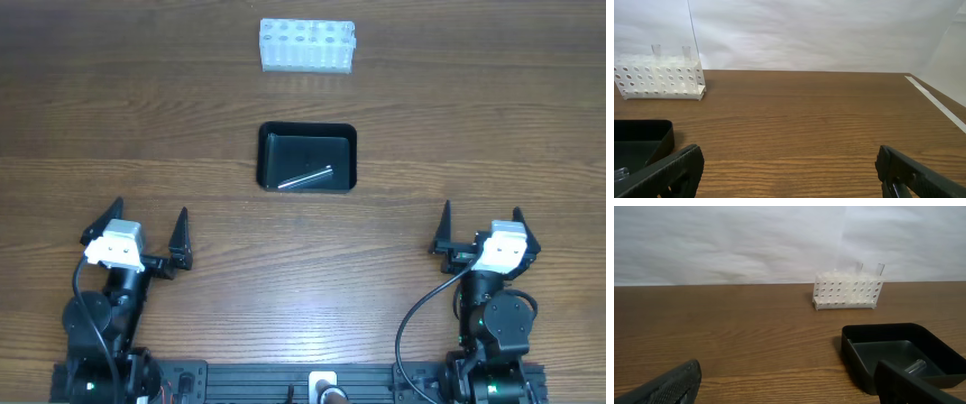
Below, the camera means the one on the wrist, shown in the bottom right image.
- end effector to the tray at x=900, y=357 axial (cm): 21.1
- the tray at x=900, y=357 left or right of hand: right
